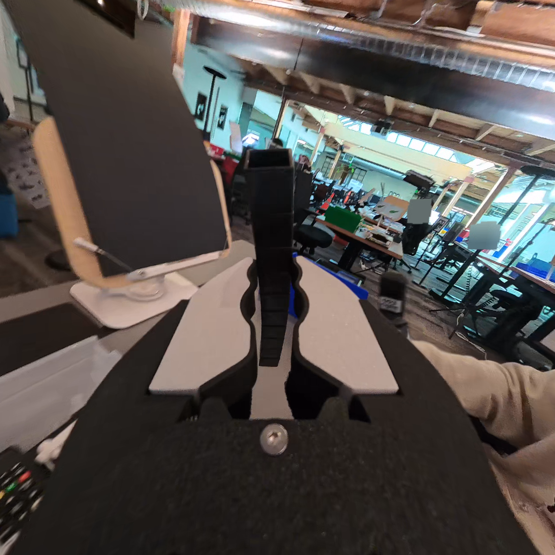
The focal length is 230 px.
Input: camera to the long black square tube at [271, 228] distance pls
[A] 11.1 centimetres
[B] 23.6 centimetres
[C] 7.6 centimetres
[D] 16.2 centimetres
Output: A
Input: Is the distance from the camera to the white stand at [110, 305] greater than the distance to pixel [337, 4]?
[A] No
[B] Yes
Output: A
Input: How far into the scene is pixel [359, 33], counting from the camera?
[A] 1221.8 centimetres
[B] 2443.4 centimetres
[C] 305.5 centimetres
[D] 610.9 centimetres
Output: C
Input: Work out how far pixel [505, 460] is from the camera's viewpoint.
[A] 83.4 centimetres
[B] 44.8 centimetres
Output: B
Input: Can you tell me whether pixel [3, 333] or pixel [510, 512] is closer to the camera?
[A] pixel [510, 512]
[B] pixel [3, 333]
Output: A
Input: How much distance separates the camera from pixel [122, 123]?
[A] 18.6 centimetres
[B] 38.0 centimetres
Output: B
